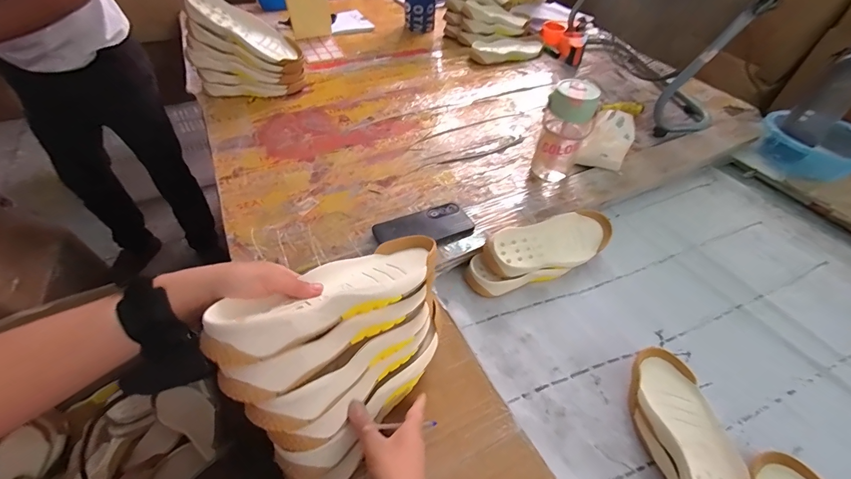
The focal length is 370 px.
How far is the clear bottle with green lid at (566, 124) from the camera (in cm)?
72.8
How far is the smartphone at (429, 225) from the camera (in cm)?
64.3
